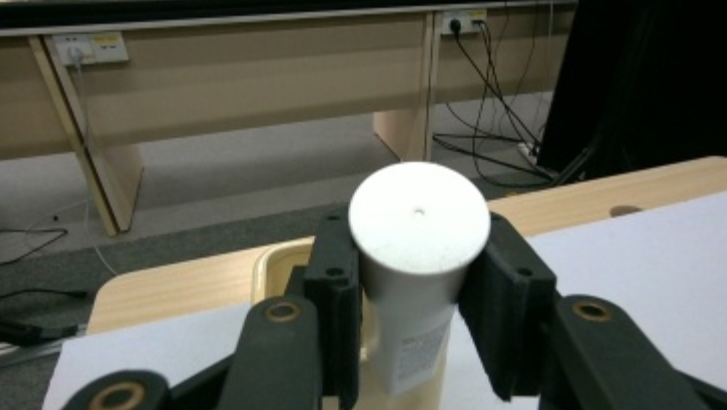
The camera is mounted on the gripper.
camera depth of the white tube at <417, 273>: 0.08 m
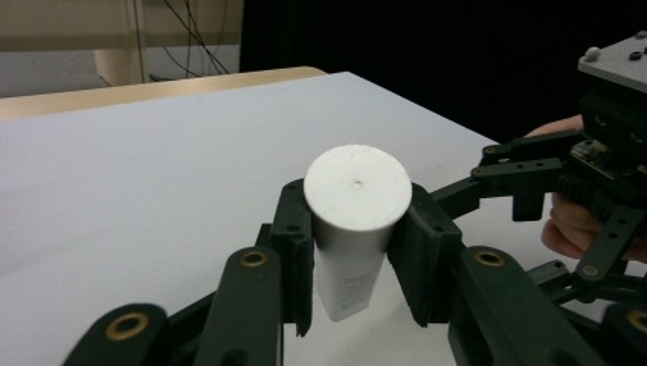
camera depth of pixel <305, 255>: 0.08 m
